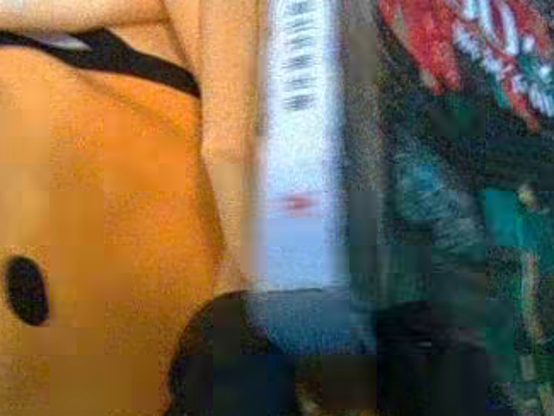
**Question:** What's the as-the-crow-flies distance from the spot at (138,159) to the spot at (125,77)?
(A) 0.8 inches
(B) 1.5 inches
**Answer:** A

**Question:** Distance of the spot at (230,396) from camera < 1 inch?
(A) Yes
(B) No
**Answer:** B

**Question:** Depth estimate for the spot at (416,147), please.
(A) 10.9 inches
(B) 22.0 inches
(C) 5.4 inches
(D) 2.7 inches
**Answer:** C

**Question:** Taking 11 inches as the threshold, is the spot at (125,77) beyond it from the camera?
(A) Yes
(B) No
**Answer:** B

